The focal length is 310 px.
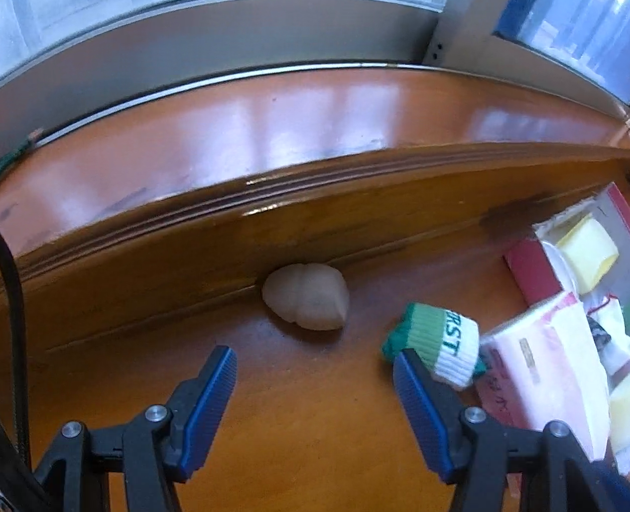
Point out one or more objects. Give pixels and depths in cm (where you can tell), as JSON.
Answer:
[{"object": "tissue pack", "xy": [544, 372], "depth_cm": 14.1}, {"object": "window sill", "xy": [276, 131]}]

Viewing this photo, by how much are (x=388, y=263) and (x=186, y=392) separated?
7.09 inches

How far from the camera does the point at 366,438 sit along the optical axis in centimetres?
17.1

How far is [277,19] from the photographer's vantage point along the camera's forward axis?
0.161 metres

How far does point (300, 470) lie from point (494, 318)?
19.0 centimetres

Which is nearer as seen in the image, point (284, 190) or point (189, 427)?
point (189, 427)

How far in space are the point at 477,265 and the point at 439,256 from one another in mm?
39

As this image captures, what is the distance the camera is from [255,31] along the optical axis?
0.163m

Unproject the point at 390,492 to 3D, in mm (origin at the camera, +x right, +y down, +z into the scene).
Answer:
(51, 156, 155)

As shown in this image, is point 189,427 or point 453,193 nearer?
point 189,427

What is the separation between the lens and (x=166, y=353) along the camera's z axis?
0.584 ft

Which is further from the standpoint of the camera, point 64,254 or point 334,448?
point 334,448

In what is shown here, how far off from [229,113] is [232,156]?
35mm

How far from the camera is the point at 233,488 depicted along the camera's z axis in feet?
0.478

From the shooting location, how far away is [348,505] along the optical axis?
0.149m

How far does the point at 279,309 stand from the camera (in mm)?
180

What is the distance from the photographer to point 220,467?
15.2 centimetres

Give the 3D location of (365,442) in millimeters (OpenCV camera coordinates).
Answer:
(33, 120, 170)
